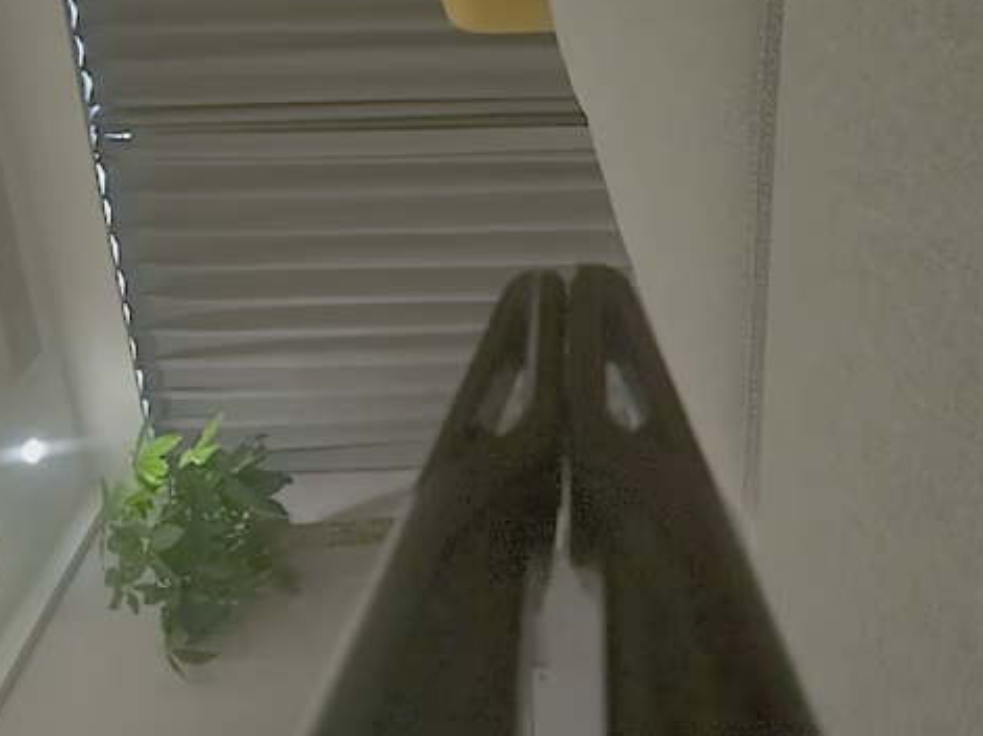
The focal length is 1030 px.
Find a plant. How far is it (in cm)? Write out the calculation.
Position in the image: (197, 515)
Edges: (110, 598), (267, 468)
Apparent size = sqrt((267 - 110)^2 + (598 - 468)^2) = 204 px
Real size ≈ 71.7 cm
Depth = focal length * real size / apparent size = 1030 * 71.7 / 204 = 362.0 cm
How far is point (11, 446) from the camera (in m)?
3.83
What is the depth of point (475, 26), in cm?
300.0
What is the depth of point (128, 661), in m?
3.48
